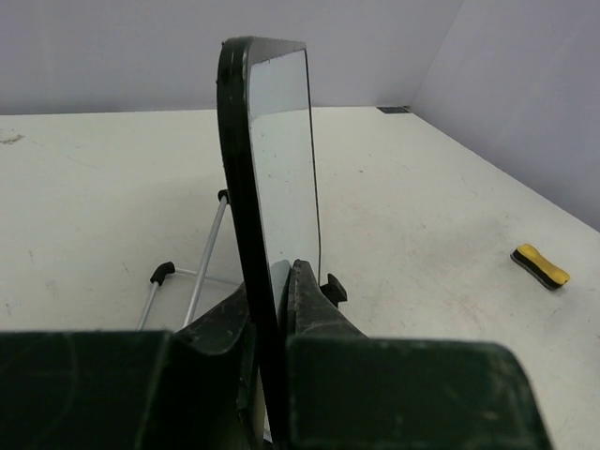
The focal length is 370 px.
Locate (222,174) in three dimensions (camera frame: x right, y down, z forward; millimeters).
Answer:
(-90, -69, 471)

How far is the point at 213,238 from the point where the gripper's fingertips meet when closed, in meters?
0.23

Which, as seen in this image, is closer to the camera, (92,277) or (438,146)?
(92,277)

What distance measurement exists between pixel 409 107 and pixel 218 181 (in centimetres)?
71.6

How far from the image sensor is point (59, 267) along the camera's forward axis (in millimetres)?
306

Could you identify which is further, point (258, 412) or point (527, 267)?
point (527, 267)

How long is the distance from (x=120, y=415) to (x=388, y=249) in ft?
1.47

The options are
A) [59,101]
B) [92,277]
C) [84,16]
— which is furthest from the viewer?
[59,101]

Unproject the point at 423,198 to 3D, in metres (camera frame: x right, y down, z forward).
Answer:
(0.207, -0.048, 0.583)

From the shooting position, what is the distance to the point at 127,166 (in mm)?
429

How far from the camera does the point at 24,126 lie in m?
0.43

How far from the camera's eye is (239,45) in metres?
0.08

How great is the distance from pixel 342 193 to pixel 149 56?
1.087ft

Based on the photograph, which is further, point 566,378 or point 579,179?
point 579,179

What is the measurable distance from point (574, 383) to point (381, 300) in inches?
8.56

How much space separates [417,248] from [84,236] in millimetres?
380

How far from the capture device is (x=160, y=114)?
21.15 inches

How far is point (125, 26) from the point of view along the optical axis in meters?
0.47

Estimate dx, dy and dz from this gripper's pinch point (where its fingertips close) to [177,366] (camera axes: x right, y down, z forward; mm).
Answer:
(-7, -2, -109)

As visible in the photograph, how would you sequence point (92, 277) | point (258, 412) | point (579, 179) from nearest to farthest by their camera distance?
point (258, 412), point (92, 277), point (579, 179)

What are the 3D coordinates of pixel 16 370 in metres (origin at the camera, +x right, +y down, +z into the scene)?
(-0.024, 0.012, 0.032)

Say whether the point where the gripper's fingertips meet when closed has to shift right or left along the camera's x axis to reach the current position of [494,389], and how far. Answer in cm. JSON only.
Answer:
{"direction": "right", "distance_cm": 2.2}

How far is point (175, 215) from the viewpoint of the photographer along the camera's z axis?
1.288 ft

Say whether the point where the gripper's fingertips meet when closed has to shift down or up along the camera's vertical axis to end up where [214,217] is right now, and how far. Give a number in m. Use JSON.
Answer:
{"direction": "up", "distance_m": 0.028}

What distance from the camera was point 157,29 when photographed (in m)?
0.49

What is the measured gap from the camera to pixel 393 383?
1.20 inches

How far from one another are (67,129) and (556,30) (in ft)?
2.88
